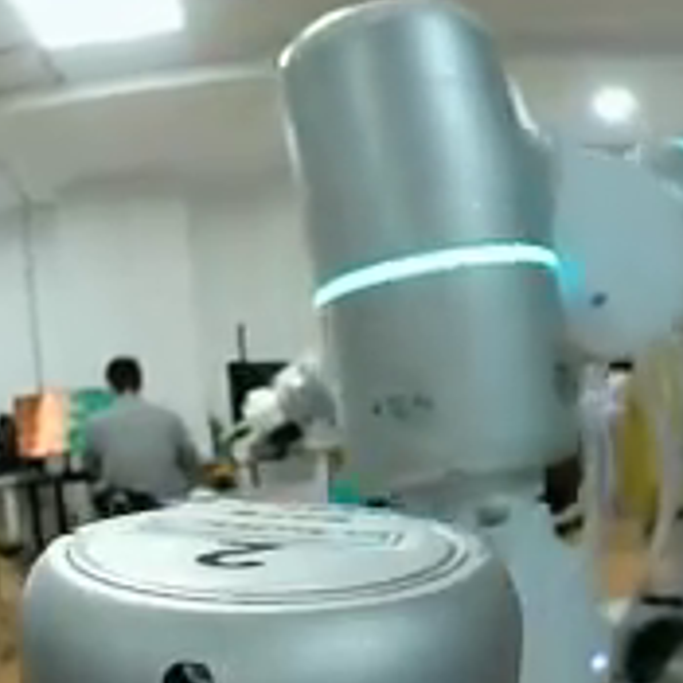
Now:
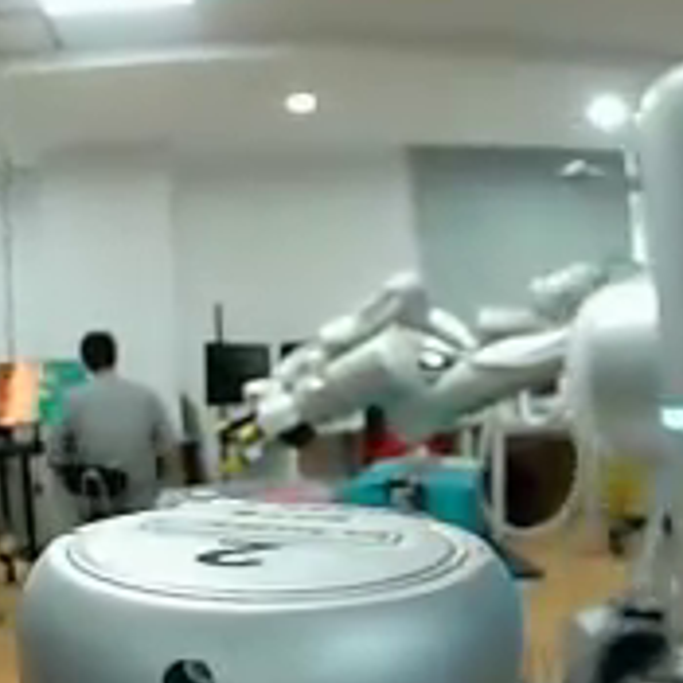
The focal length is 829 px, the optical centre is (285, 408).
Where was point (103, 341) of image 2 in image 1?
[128, 367]
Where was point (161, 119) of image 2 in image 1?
[170, 144]
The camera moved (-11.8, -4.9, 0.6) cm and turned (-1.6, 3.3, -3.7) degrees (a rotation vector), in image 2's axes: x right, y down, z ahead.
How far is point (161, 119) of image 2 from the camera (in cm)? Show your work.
Same point in image 1: (170, 144)
Lens distortion: too large to triangulate
Depth ≈ 435.0 cm
